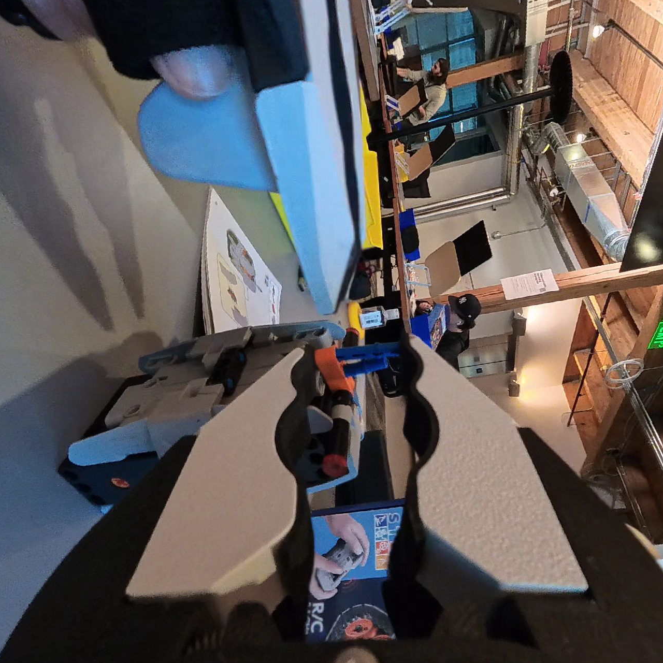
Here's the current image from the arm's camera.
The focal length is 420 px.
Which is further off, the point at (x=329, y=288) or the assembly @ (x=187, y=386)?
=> Ranking the point at (x=329, y=288) and the assembly @ (x=187, y=386) by depth, the farther comes out as the assembly @ (x=187, y=386).
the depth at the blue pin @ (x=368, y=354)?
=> The blue pin @ (x=368, y=354) lies at roughly 14.7 cm from the camera.
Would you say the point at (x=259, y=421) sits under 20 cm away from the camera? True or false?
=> true
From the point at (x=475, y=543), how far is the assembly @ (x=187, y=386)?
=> In the real scene, the point at (x=475, y=543) and the assembly @ (x=187, y=386) are separated by 12.4 cm, point to point.
